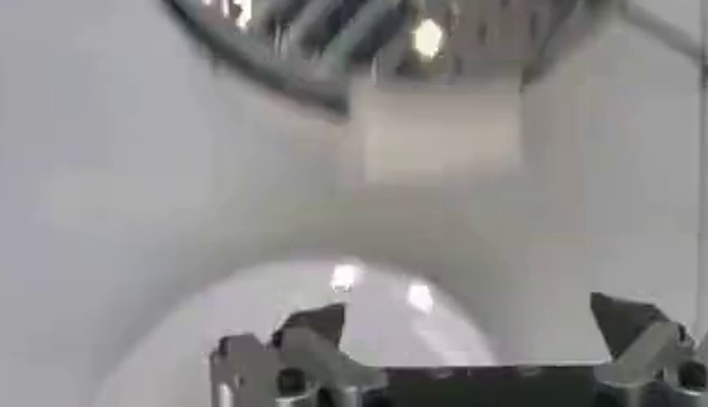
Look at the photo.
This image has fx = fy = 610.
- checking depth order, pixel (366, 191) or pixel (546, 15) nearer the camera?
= pixel (546, 15)
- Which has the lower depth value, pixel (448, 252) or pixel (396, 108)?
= pixel (396, 108)
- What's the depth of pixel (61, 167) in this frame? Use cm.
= 46.4
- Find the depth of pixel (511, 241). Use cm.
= 48.3
